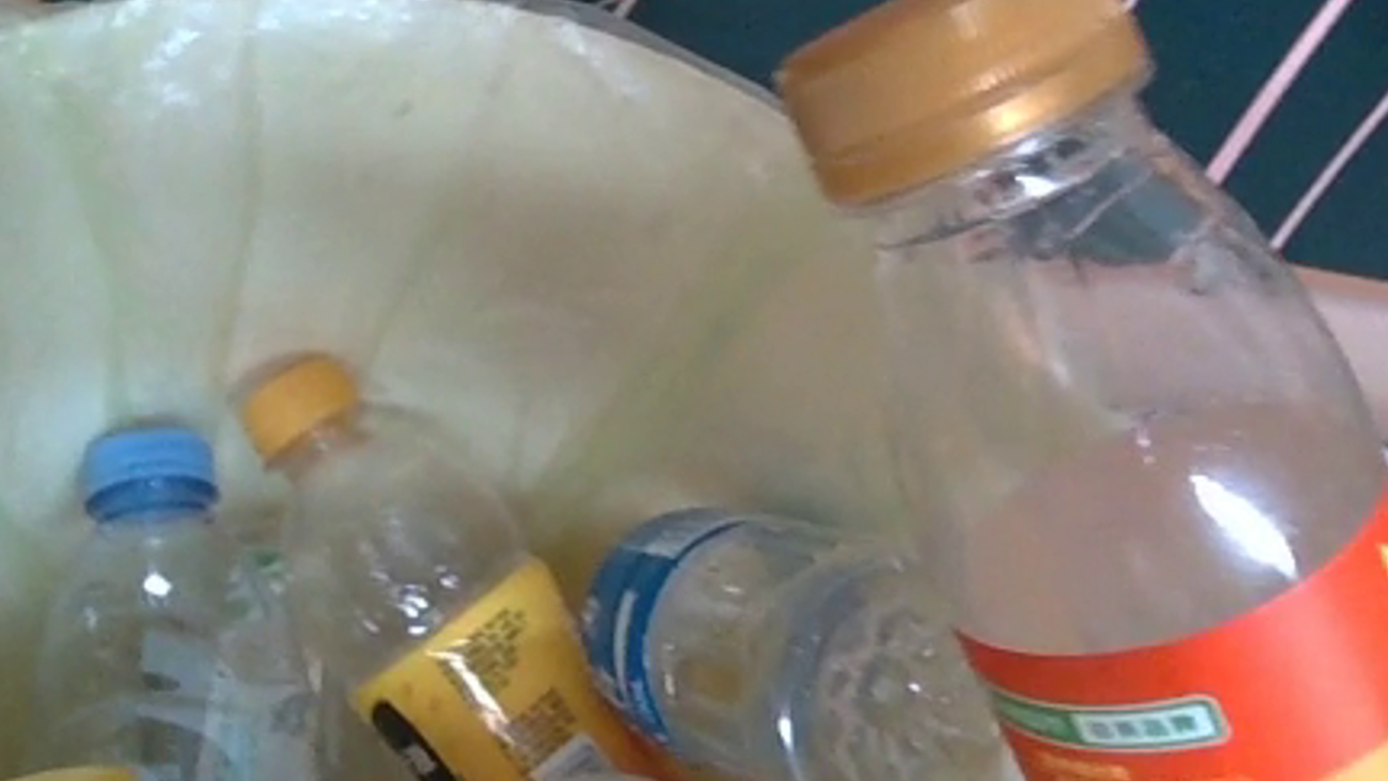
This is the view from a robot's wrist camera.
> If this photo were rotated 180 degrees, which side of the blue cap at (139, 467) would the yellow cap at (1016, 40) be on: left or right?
Left.
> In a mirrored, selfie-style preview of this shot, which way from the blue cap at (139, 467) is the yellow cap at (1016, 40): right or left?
Left.
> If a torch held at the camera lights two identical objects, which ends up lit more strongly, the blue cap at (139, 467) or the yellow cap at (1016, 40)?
The yellow cap.
